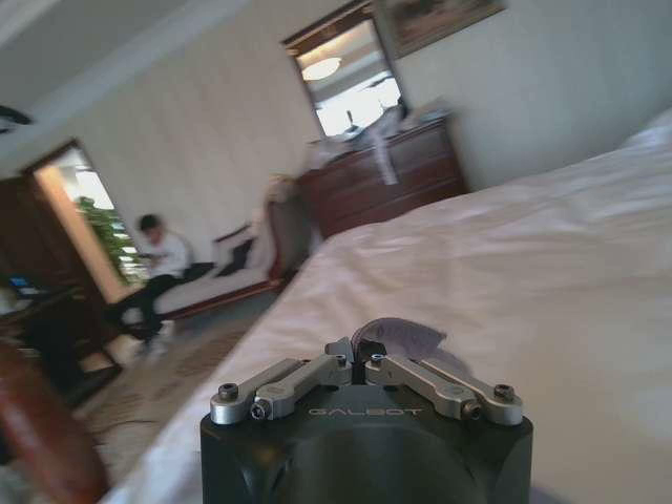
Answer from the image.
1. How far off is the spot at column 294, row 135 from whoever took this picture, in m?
3.5 m.
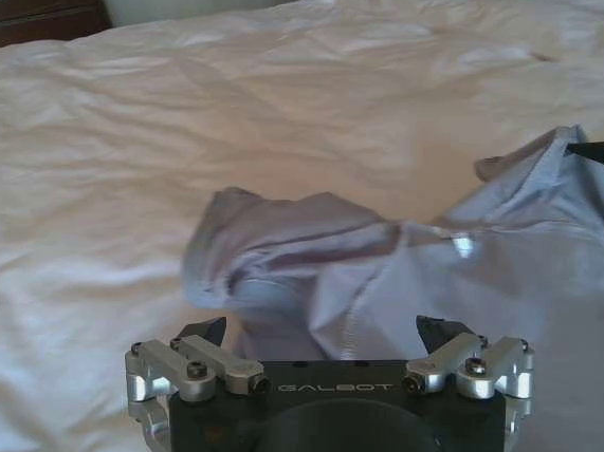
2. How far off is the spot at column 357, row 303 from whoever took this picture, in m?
0.3 m.
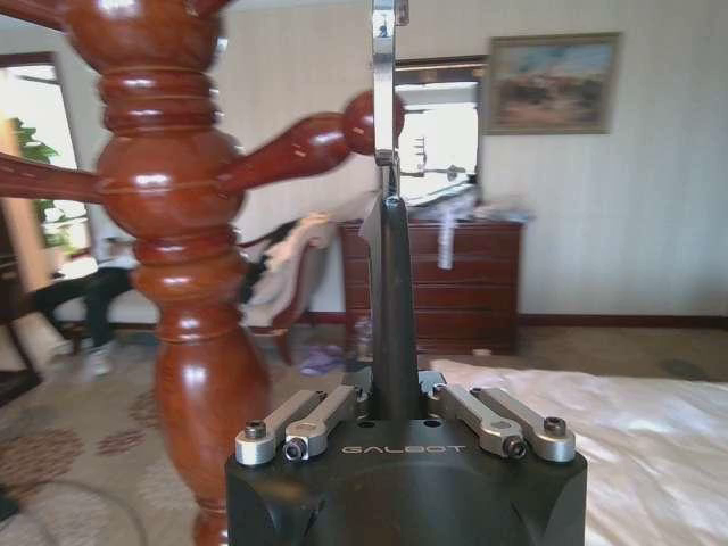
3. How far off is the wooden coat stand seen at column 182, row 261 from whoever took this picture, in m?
0.3 m.
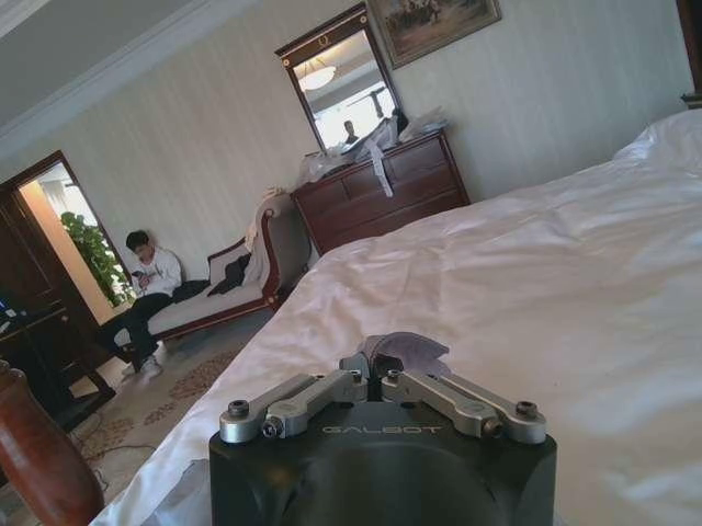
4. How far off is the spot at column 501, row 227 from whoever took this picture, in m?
1.1 m.
